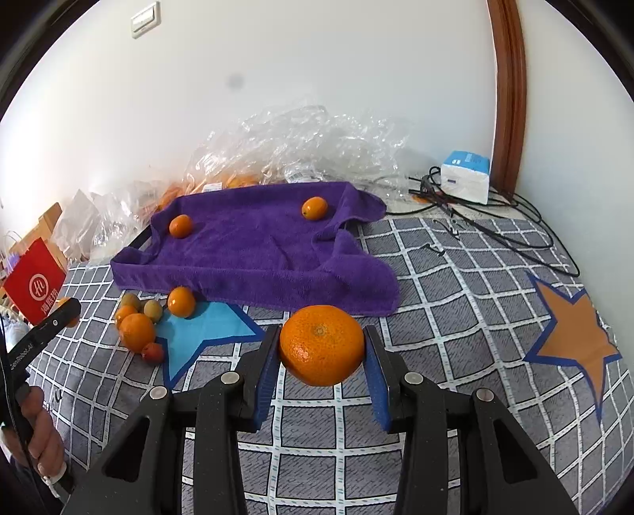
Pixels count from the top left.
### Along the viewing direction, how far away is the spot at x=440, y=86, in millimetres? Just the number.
357

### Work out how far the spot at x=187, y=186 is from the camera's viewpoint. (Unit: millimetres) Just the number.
438

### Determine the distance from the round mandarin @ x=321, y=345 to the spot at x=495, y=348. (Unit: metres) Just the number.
0.146

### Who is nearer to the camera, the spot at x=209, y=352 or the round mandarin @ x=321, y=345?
round mandarin @ x=321, y=345

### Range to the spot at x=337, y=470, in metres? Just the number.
0.115

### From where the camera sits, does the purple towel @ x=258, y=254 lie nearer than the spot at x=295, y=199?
Yes

